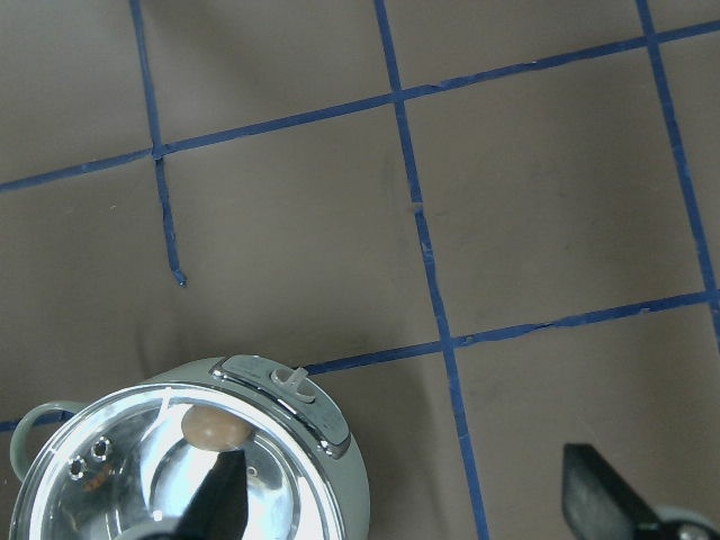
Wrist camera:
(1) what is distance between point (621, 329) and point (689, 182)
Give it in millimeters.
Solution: ~144 mm
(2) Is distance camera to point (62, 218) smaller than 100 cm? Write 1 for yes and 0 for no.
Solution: 1
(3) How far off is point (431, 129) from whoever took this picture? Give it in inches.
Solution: Estimated at 19.3 in.
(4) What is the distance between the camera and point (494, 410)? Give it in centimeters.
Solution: Around 46.7 cm.
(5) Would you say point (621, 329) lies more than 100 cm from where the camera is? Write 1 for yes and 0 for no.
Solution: 0
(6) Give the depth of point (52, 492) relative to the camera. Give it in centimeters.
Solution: It's roughly 37.5 cm from the lens.
